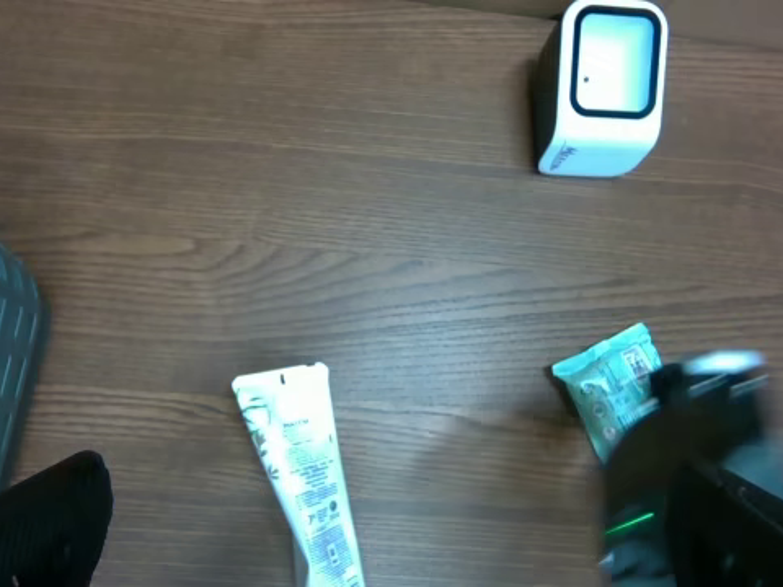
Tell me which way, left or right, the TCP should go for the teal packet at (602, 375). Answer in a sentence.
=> The answer is right.
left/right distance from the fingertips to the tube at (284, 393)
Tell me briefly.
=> Best guess: 6.9 cm left.
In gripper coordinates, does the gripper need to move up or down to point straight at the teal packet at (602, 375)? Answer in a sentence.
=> Shift down.
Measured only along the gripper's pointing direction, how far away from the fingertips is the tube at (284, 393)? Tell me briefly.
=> Close to 24.5 cm.
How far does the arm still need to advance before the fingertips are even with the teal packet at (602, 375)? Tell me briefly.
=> 27.5 cm along the approach axis.
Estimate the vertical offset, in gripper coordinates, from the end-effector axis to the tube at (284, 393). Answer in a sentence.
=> Move the gripper 16.3 cm down.
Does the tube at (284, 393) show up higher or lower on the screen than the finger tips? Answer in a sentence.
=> In the image, the tube at (284, 393) appears higher than the finger tips.
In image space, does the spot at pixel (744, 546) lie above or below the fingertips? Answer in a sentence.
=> The spot at pixel (744, 546) appears below the fingertips in the image.
